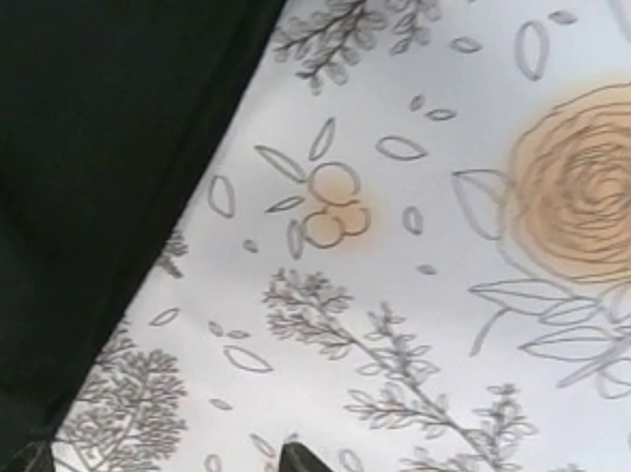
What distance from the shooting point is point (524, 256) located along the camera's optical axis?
0.177 meters

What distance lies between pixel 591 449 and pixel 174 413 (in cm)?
9.4

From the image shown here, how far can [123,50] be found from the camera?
159 mm

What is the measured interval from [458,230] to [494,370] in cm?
3.3

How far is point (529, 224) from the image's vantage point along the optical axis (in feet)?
0.571

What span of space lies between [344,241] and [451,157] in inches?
1.03

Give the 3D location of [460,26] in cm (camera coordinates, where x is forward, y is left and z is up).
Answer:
(16.1, -2.5, 3.6)

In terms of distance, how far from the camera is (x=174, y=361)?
0.191 meters

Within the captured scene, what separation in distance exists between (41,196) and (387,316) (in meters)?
0.077

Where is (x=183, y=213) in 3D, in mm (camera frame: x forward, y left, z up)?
(177, 28, 5)

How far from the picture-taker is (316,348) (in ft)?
0.615

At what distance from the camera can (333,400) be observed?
192 millimetres

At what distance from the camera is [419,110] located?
167 mm

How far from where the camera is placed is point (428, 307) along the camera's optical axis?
18.2 cm

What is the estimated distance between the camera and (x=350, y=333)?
0.609 feet

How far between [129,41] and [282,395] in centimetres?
8.4

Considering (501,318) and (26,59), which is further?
(501,318)

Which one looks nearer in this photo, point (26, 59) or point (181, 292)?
point (26, 59)

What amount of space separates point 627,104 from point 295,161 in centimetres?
6.0

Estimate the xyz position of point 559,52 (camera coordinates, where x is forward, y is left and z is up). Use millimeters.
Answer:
(162, -42, 31)

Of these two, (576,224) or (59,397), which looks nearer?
(576,224)
